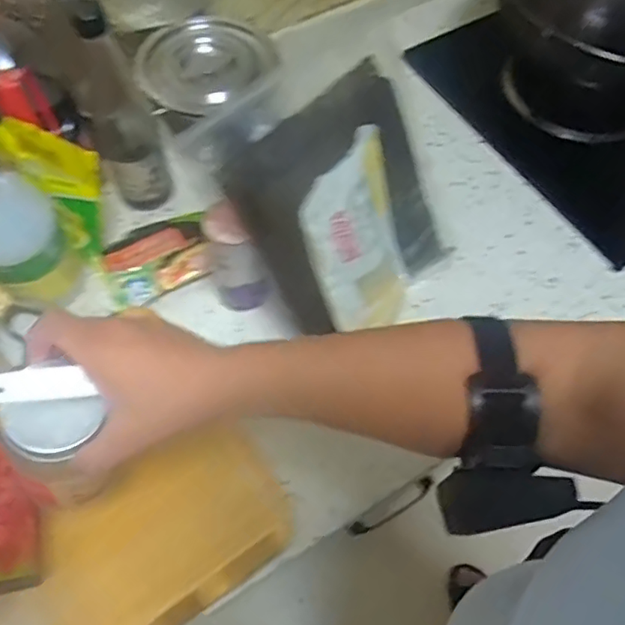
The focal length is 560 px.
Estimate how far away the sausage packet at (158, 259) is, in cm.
65.5
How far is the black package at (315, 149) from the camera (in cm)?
57.7
